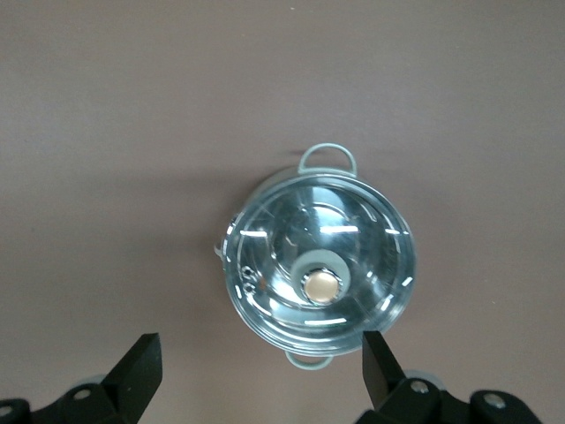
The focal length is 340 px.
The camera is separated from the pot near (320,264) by 391 millimeters.
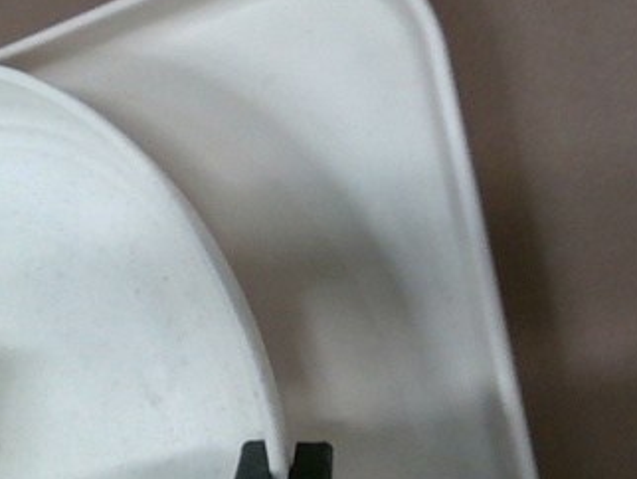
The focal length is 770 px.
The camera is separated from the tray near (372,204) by 174 millimeters.
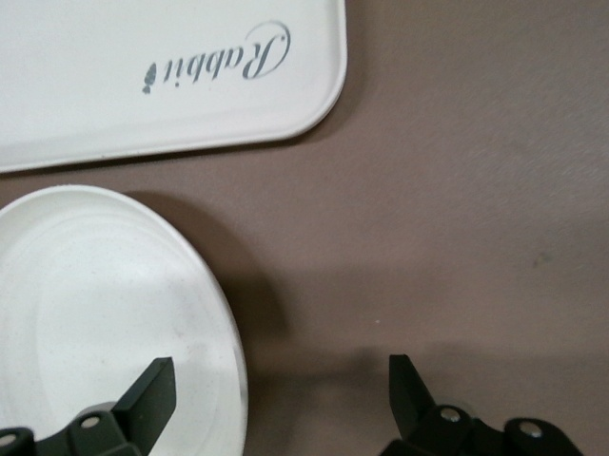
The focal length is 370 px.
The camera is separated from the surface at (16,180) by 227 millimeters.
